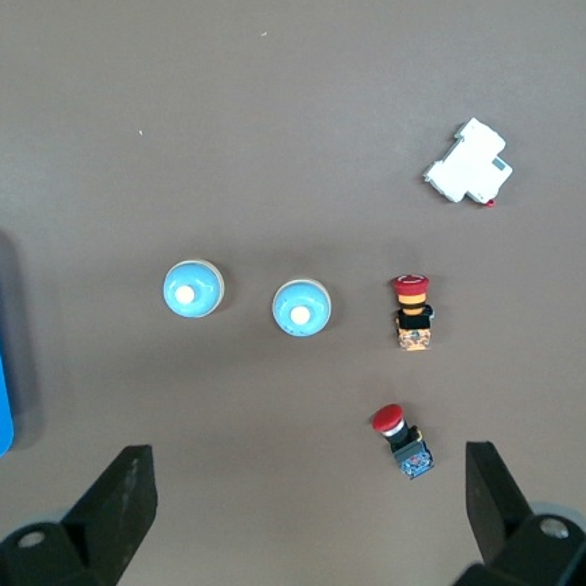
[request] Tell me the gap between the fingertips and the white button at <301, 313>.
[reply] About 387 mm.
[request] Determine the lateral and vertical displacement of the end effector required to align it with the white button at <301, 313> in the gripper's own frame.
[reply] 31 mm left, then 40 mm down.
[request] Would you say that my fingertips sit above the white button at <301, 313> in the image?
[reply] No.
